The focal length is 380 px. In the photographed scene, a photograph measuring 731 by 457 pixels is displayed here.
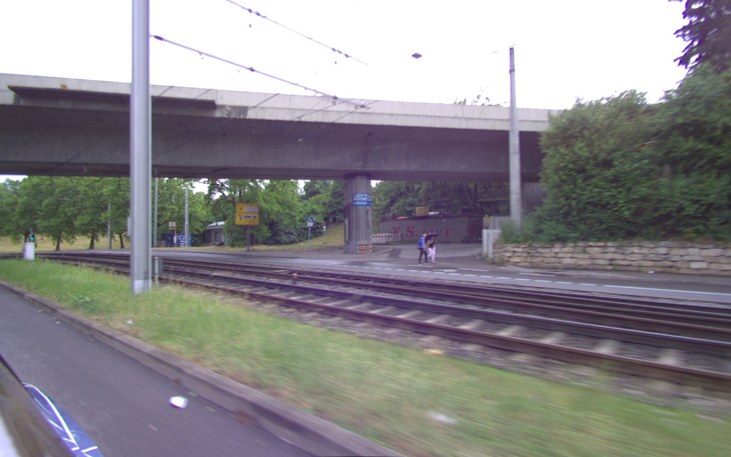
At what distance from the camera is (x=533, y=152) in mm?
31631

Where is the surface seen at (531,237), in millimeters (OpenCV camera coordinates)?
(9034, 525, 20017)

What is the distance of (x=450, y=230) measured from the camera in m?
39.1

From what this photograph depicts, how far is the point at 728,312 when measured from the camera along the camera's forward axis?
22.6ft

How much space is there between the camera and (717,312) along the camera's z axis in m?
6.99

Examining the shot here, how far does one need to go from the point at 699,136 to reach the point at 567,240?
6356mm

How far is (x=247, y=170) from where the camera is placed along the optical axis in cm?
2769

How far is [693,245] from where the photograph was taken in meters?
15.0

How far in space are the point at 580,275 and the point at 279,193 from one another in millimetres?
41259

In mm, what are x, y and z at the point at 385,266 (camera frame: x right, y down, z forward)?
(1562, 2321, 23443)

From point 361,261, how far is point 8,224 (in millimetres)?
82141

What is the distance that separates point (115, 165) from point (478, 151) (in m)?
26.6

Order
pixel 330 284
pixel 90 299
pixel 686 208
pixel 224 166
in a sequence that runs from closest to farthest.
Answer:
1. pixel 90 299
2. pixel 330 284
3. pixel 686 208
4. pixel 224 166

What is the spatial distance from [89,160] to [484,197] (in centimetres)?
4157

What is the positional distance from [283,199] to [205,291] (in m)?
41.1

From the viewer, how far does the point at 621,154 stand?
16814 millimetres

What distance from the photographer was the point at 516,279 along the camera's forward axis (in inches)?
623

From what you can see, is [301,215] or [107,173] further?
[301,215]

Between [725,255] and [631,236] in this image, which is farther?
[631,236]

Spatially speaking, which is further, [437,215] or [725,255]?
[437,215]

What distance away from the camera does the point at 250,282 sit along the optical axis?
43.2 ft

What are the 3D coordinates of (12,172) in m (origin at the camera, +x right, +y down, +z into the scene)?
(-24.09, -3.67, 26.36)

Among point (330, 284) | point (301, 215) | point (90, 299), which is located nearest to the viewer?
point (90, 299)
